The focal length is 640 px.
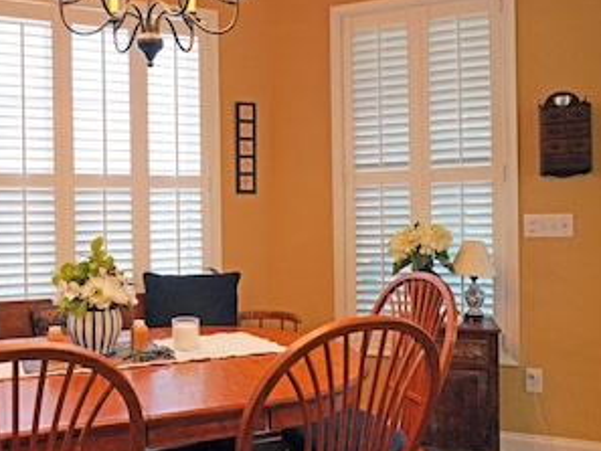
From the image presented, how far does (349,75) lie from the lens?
3718mm

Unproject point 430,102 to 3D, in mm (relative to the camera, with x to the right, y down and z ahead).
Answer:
(673, -666, 3611)

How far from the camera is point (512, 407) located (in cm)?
354

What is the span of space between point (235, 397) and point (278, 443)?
1537 mm

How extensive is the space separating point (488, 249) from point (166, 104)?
6.24 feet

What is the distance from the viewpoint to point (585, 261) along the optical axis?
3454mm

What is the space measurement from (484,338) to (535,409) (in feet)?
2.06

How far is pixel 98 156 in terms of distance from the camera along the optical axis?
3.33m

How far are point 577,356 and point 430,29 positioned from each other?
1.85 m

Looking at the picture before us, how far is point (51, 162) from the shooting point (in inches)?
126

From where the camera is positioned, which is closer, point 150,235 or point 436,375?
point 436,375

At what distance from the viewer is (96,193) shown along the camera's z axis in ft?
10.9

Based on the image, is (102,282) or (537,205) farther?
(537,205)

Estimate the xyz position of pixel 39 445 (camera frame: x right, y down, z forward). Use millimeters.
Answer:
(-553, 469, 1278)

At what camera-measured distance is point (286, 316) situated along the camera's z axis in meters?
3.39

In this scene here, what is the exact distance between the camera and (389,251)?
3.57m

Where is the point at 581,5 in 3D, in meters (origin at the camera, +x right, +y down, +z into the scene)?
(1.36, -1.09, 3.44)

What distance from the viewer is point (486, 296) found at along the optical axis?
3551 millimetres

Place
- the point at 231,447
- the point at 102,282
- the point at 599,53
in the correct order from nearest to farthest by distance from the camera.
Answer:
1. the point at 102,282
2. the point at 231,447
3. the point at 599,53

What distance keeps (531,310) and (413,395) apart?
4.62 feet

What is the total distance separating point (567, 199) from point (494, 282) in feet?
1.77

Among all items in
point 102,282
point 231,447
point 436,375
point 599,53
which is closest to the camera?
point 436,375

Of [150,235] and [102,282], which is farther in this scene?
[150,235]
